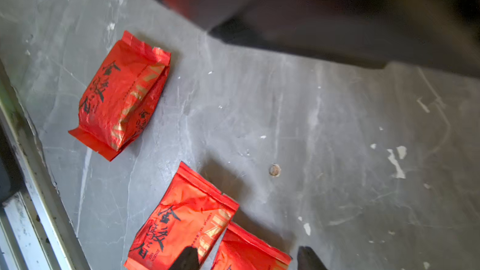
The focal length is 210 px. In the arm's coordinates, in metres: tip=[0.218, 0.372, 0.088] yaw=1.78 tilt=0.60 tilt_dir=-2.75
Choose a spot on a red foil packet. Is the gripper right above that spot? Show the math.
Red foil packet: at (250, 265)
Going straight down, the gripper lands at: (256, 216)
Error right in the image ~ -0.004 m
Error up in the image ~ -0.031 m
Image right, in the arm's axes = (cos(yaw), sin(yaw)) = (cos(1.78), sin(1.78)) = (-0.208, 0.978)
Image up, in the arm's axes = (-sin(yaw), cos(yaw)) = (-0.978, -0.208)
Move = error right * image right + error up * image up = -0.004 * (-0.208, 0.978) + (-0.031) * (-0.978, -0.208) = (0.031, 0.003) m
New position = tip + move = (0.218, 0.372) + (0.031, 0.003) = (0.249, 0.375) m
Distance to move = sqrt(0.031**2 + 0.003**2) = 0.031 m
Lined up (within 0.02 m)? 0.031 >= 0.02, so no
